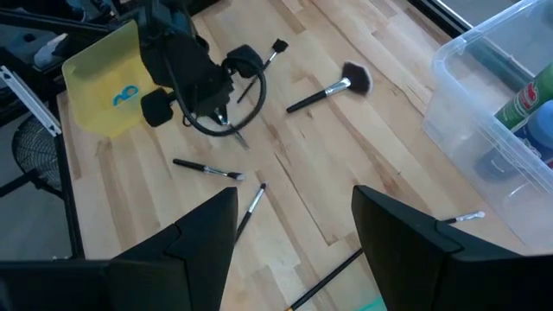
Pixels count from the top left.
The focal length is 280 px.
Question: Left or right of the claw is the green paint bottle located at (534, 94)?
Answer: Right, as far as I can tell.

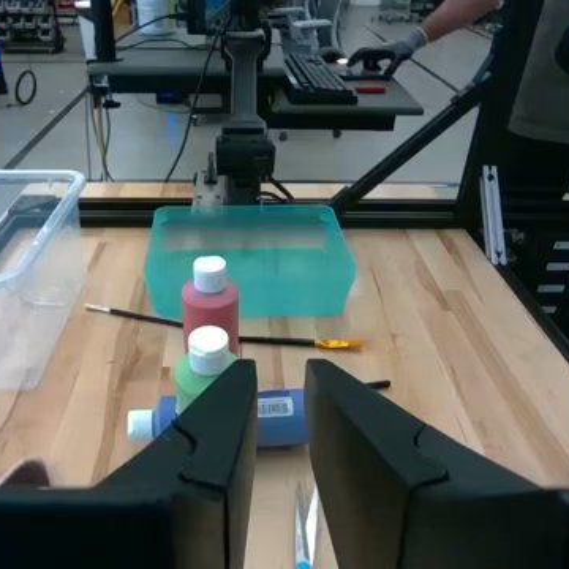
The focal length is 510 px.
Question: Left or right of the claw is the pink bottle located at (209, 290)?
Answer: Left, as far as I can tell.

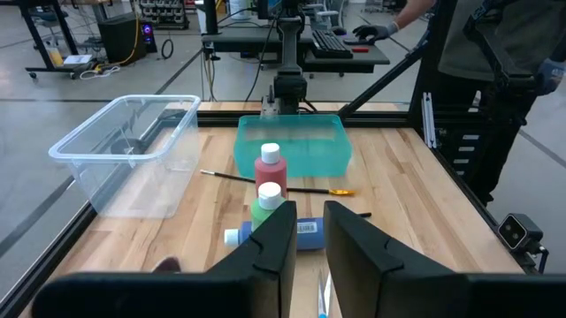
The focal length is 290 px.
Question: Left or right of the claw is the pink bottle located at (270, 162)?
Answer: Left, as far as I can tell.

